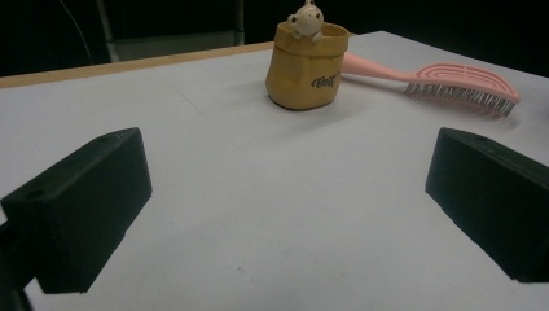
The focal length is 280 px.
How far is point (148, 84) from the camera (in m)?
0.337
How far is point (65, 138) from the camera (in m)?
0.238
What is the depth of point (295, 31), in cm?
26.1
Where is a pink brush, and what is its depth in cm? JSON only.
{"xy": [455, 82], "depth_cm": 32.7}
